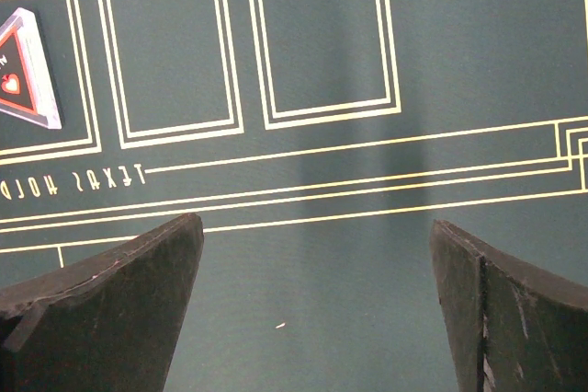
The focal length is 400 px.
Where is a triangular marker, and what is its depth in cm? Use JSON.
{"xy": [5, 82], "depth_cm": 23.3}
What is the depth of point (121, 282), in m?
0.09
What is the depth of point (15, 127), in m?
0.25
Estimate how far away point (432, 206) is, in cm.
22.4
